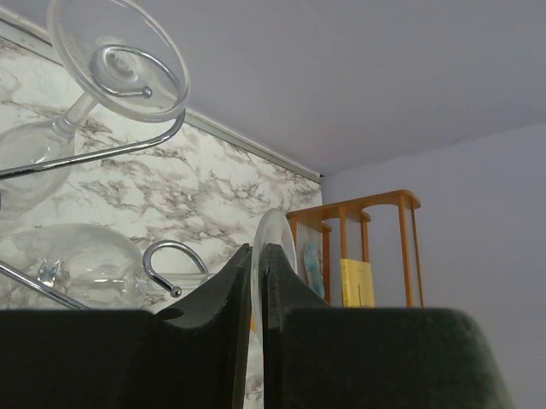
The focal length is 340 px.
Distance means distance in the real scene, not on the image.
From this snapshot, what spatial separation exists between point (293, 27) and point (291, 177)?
471 millimetres

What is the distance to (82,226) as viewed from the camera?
451mm

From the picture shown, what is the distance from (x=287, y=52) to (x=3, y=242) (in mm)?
458

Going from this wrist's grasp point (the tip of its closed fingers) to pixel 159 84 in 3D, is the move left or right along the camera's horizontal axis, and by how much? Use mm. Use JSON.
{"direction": "left", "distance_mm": 53}

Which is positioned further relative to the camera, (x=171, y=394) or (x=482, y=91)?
(x=482, y=91)

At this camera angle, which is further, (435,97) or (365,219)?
(365,219)

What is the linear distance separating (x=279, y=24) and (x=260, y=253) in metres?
0.439

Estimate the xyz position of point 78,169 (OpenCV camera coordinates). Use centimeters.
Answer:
(-27.5, -5.5, 46.0)

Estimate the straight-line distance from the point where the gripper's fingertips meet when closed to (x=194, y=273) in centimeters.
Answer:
45.1

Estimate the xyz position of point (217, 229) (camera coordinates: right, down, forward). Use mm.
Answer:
(-114, 40, 656)

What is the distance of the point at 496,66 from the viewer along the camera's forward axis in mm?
570

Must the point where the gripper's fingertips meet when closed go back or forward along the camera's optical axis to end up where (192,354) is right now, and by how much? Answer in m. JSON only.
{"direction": "back", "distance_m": 0.103}

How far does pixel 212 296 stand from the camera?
86 mm

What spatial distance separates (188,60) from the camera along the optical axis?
533 mm

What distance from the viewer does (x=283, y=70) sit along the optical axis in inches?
22.32

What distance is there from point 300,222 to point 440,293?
392mm

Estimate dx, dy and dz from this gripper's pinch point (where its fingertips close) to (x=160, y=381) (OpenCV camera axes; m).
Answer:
(-0.005, -0.001, -0.115)

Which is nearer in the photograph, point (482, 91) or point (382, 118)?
point (482, 91)

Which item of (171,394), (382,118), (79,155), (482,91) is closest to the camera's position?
(171,394)

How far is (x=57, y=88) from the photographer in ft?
1.498

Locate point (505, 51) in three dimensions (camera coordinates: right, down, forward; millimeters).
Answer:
(370, -254, 534)

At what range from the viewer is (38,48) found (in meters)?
0.450

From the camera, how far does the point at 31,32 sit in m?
0.442

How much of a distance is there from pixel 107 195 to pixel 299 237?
0.502m

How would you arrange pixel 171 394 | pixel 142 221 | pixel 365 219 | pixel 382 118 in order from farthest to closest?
pixel 365 219 > pixel 382 118 > pixel 142 221 > pixel 171 394

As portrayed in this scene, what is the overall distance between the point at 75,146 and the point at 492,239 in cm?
86.9

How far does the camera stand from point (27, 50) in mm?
434
